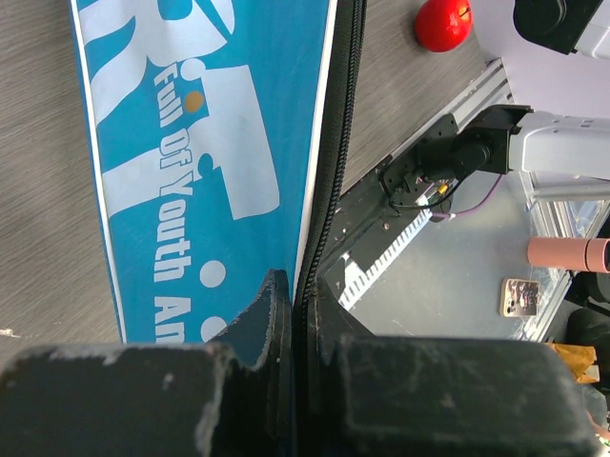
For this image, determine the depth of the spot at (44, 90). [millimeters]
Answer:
The depth is 299 mm.
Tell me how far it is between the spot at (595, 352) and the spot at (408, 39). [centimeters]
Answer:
320.2 cm
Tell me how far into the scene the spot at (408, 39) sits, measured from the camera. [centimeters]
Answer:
Depth: 55.3 cm.
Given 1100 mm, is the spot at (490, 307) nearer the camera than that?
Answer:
Yes.
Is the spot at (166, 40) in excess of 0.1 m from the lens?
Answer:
Yes.
